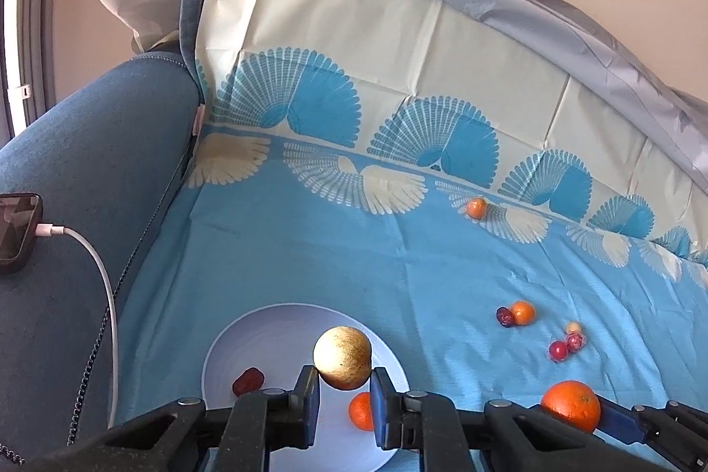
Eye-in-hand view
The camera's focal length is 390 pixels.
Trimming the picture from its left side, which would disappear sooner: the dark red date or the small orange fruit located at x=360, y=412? the dark red date
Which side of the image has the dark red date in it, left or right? left
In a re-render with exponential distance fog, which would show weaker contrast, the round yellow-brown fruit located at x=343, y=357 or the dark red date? the dark red date
